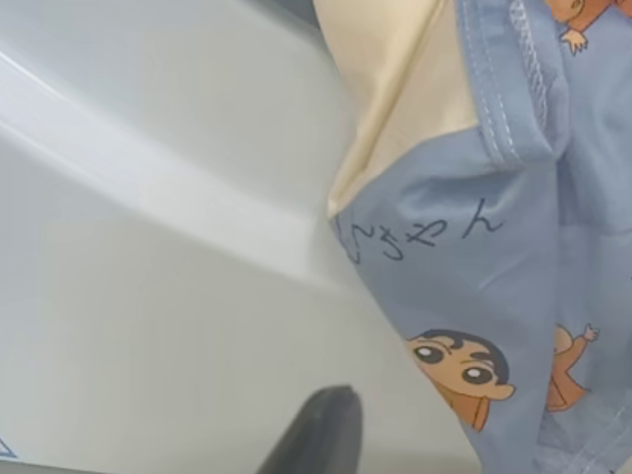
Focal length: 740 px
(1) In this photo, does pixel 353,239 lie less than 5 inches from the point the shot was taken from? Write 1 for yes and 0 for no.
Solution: 0
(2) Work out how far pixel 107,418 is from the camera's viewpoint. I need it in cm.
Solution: Pixel 107,418 sits about 38 centimeters away.
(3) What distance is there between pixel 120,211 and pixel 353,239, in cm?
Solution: It comes to 8 centimeters.
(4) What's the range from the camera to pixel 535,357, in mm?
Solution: It's about 211 millimeters away.
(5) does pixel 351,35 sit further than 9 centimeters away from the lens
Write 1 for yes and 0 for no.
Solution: 1
